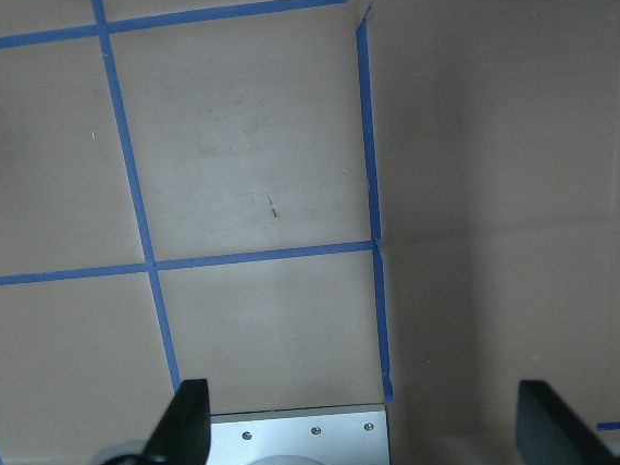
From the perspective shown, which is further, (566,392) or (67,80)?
(566,392)

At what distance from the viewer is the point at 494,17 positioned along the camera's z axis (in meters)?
0.47

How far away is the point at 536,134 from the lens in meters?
0.49

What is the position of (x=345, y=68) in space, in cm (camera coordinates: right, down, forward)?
(3.4, -15.9, 48.5)

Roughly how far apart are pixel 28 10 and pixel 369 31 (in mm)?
327

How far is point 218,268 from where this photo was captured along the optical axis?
550 mm

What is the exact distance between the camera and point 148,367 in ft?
1.93

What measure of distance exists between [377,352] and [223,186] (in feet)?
0.83

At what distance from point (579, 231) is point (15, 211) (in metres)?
0.59

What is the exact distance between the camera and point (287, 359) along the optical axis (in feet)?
1.90

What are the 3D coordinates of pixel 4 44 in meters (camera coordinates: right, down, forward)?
(-0.298, -0.184, 0.489)

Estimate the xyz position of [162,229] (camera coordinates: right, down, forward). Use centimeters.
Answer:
(-15.8, -0.4, 53.9)

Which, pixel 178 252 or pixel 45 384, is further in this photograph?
pixel 45 384

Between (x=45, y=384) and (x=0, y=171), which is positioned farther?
(x=45, y=384)

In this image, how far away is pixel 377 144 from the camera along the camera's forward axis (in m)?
0.51

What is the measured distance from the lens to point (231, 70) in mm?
490

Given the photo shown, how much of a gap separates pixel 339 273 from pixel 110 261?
9.89 inches

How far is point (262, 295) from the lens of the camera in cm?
55.7

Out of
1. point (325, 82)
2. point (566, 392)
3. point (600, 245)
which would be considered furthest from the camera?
point (566, 392)

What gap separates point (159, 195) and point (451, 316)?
342mm

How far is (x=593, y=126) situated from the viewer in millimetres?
490

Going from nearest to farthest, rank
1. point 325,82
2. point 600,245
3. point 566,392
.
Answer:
point 325,82, point 600,245, point 566,392

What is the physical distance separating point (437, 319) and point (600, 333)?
181mm
